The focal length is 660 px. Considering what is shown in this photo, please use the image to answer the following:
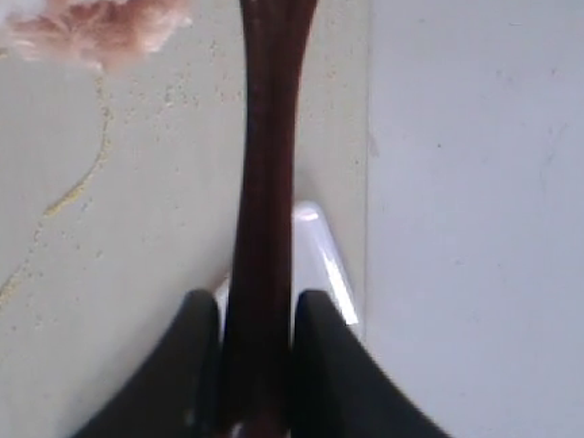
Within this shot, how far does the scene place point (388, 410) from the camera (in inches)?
3.25

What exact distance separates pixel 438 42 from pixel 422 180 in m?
0.115

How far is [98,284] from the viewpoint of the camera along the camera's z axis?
1.276 ft

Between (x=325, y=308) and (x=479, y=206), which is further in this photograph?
(x=479, y=206)

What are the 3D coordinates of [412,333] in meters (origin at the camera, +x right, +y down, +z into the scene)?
(0.110, 0.103, 0.627)

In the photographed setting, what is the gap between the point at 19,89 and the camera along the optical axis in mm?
318

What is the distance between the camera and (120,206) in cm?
38.6

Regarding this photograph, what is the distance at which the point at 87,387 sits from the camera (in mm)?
403

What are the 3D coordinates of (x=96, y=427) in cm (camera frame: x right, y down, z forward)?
(-2.2, 2.3, 7.7)

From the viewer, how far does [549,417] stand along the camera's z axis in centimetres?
56.0

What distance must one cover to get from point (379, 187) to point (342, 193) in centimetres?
4.2

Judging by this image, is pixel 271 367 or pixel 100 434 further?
pixel 271 367

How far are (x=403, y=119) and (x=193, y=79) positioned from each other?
208 mm

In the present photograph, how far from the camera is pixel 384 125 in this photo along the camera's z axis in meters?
0.559

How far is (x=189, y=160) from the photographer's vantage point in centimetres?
41.9

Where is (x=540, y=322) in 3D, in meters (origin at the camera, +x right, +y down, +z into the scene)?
(0.189, 0.078, 0.533)

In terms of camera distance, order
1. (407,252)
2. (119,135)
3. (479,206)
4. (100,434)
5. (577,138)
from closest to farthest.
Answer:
1. (100,434)
2. (119,135)
3. (577,138)
4. (479,206)
5. (407,252)

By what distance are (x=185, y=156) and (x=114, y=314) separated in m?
0.105

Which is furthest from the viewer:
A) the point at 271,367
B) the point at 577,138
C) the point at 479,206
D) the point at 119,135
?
the point at 479,206

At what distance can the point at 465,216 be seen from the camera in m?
0.541

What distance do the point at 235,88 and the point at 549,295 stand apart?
0.282m

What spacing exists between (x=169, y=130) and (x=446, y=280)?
0.291m
